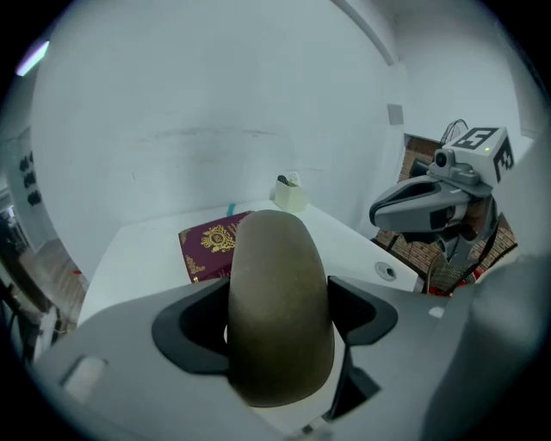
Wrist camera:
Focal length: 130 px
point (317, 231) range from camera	0.409m
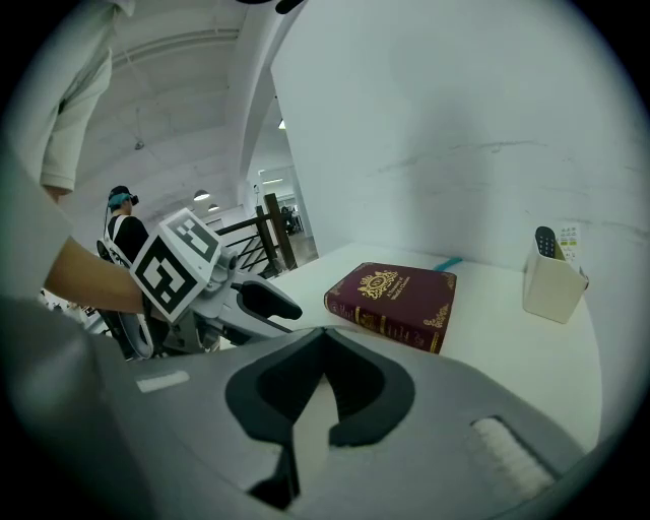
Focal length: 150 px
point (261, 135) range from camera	3.074m
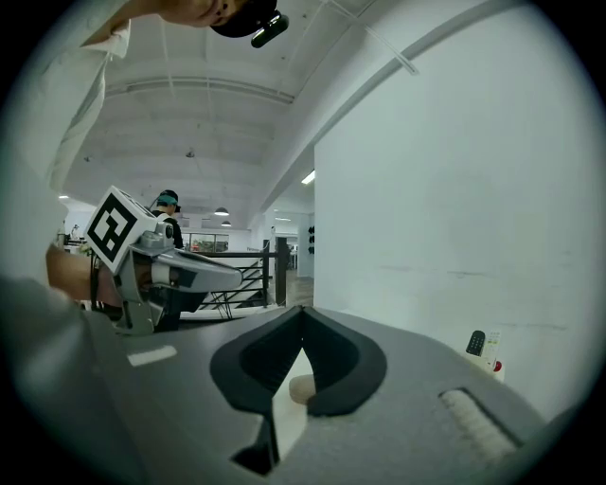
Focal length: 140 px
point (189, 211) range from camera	4.805m
